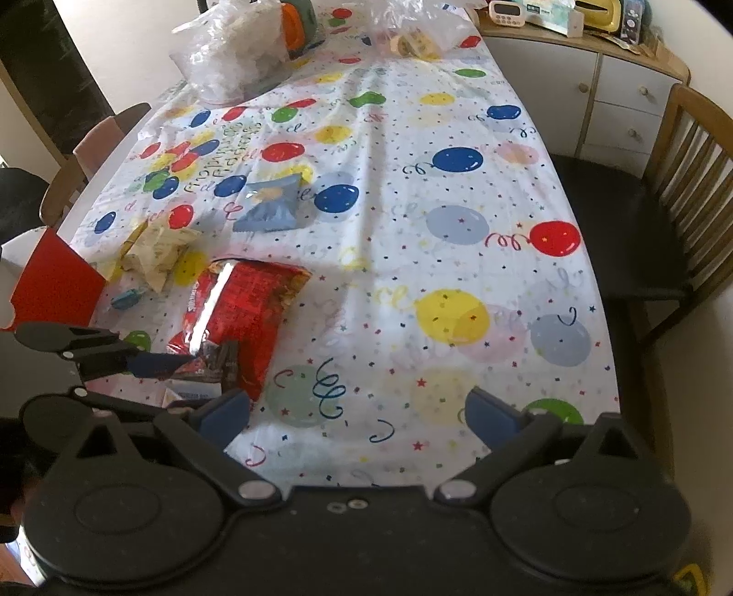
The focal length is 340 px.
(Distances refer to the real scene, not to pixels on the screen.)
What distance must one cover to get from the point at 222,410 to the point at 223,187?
322 millimetres

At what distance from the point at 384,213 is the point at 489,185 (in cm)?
10.4

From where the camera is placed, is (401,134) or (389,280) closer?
(389,280)

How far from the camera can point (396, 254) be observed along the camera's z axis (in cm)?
26.2

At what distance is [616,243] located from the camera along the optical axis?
0.60 m

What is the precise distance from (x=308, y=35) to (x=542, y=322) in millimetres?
715

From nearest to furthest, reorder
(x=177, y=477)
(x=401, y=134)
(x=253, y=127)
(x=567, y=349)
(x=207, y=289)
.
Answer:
(x=177, y=477)
(x=567, y=349)
(x=207, y=289)
(x=401, y=134)
(x=253, y=127)

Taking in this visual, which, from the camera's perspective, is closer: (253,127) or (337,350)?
(337,350)

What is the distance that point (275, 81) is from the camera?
47.8cm

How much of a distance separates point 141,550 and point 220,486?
0.074 ft

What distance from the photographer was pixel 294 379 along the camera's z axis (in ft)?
0.74

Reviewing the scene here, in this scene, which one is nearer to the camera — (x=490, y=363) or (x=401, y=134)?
(x=490, y=363)

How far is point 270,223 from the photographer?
0.29m

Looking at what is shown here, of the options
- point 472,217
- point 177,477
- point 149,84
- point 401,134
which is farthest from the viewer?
point 149,84

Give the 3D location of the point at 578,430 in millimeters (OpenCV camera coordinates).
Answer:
(59, 32, 75)

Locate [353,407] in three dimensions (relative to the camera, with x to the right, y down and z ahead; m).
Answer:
(-0.004, 0.061, 0.211)

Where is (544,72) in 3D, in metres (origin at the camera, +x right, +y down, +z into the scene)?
(0.401, -0.521, 0.524)

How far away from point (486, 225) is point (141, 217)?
407 millimetres

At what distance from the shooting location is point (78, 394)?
12.2cm

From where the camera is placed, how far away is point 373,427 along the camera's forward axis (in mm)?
202

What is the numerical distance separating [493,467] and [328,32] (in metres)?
0.86

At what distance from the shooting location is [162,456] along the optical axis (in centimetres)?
7.3

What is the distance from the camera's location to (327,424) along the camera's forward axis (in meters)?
0.21
